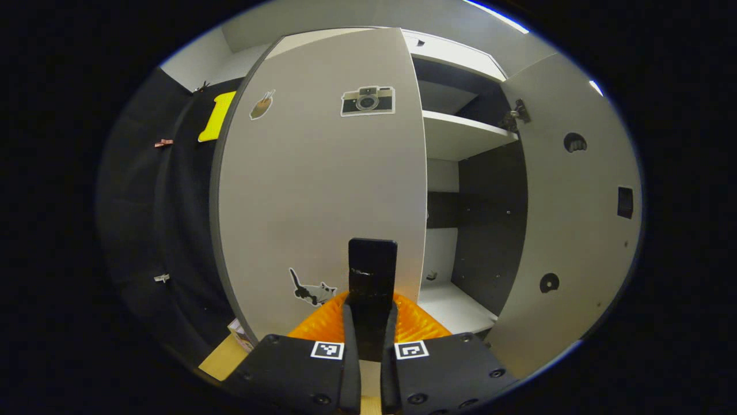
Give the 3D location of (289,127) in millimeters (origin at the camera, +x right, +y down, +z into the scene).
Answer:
(-82, -97, 164)

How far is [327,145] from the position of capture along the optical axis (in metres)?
0.158

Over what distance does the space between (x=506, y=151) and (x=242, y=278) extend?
517 mm

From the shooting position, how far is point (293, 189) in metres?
0.163

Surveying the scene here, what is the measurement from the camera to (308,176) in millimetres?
161

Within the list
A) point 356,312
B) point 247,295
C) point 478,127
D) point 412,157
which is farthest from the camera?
point 478,127

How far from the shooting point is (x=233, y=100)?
0.179 m

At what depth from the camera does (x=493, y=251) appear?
1.128 feet

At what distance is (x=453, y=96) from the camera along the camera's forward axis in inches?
14.00

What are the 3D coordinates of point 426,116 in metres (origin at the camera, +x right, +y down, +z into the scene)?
(0.093, -0.164, 0.244)

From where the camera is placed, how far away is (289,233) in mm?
165

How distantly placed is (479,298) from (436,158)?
467 millimetres

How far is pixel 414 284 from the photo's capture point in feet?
0.477

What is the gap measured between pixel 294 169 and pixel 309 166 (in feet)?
0.054

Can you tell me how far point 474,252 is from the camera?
421mm

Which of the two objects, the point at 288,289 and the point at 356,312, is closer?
the point at 356,312

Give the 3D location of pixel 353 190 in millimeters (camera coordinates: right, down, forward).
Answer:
(-11, -18, 154)

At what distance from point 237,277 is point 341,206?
18.5 cm

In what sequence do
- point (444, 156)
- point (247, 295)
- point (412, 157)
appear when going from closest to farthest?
point (412, 157), point (247, 295), point (444, 156)

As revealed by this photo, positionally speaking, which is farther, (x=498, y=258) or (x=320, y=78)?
(x=498, y=258)

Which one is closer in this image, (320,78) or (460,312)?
(320,78)

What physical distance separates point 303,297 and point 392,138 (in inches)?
7.78

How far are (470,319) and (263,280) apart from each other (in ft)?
1.407
